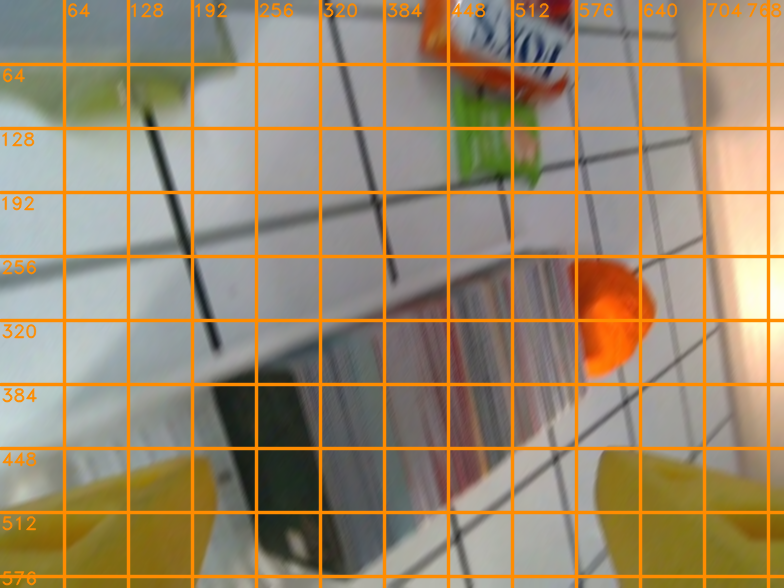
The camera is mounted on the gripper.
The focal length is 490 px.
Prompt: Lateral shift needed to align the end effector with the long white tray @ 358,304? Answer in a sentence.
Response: Taken left-right from the claw, the long white tray @ 358,304 is located 2.0 centimeters left.

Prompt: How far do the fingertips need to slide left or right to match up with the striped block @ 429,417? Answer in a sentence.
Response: Seen from the wrist camera, the striped block @ 429,417 is offset from the fingertips by 1.3 centimeters right.

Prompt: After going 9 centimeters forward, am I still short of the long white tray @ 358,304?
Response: yes

